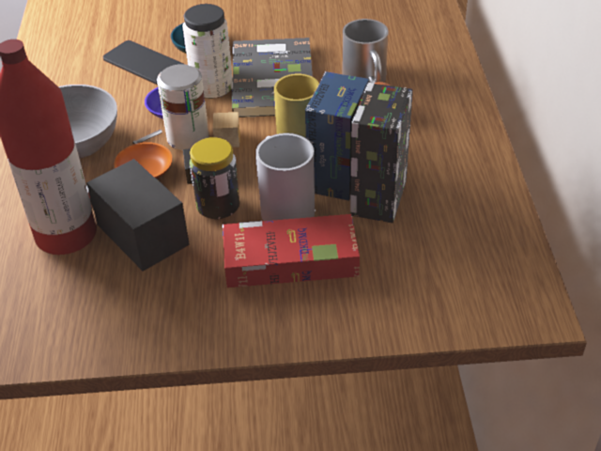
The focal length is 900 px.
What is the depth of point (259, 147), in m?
1.23
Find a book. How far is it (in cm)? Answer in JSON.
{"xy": [264, 71], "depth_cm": 152.1}
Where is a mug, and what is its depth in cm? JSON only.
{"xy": [365, 54], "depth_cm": 146.0}
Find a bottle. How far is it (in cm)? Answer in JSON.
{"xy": [43, 155], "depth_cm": 113.3}
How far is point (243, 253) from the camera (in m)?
1.19
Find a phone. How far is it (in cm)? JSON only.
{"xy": [139, 60], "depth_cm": 157.6}
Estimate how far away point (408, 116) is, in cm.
123.6
